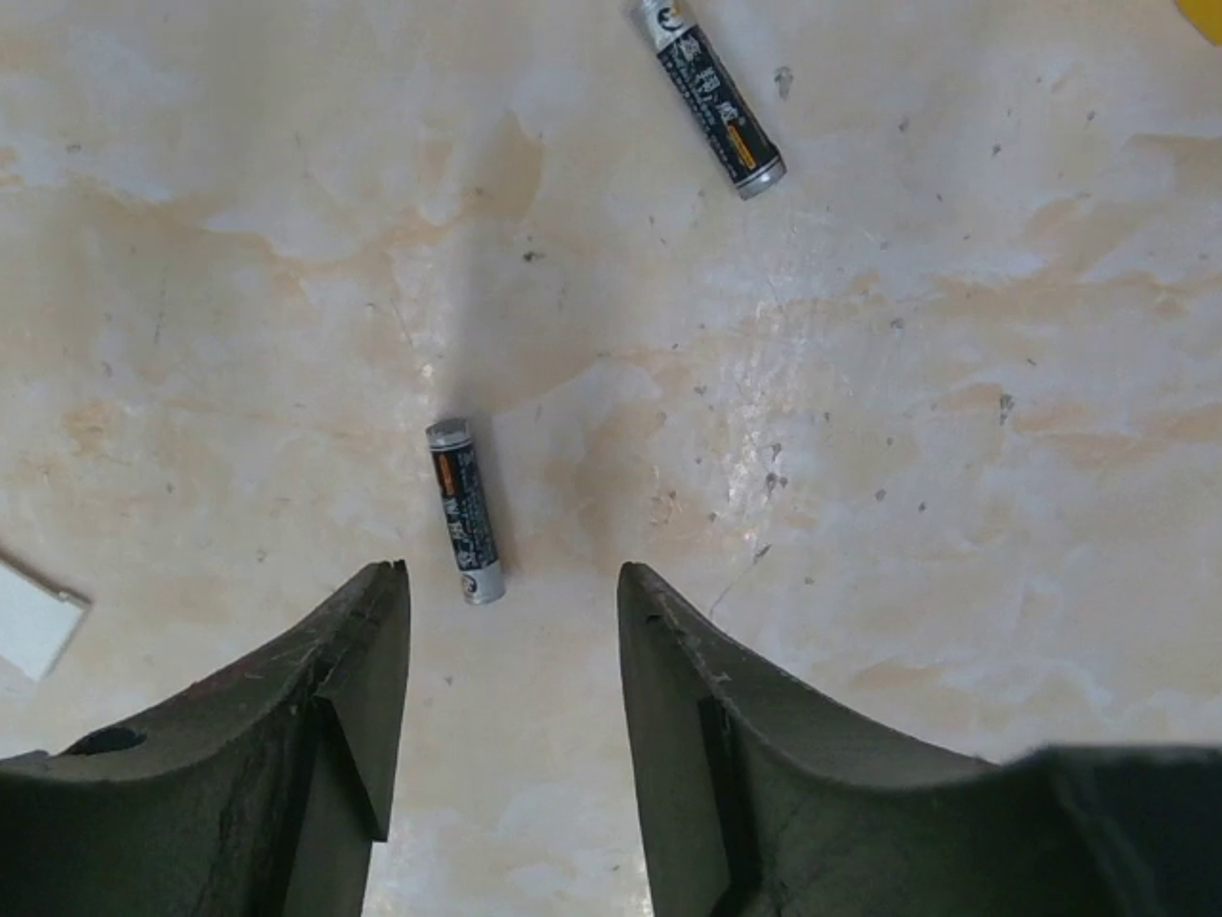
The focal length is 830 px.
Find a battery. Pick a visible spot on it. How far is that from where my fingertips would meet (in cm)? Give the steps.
Where the fingertips would meet: at (507, 578), depth: about 14.9 cm
Battery: at (453, 449), depth: about 18.0 cm
Forward = object depth - fingertip depth = 18.0 - 14.9 = 3.1 cm
Right of the fingertips: about -1.3 cm
Down from the fingertips: about -2.4 cm
Total distance = sqrt(forward^2 + right^2 + down^2) = sqrt(3.1^2 + (-1.3)^2 + (-2.4)^2) = 4.1 cm
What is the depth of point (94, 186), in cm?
17.5
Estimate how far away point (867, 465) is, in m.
0.18
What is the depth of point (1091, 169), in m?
0.16
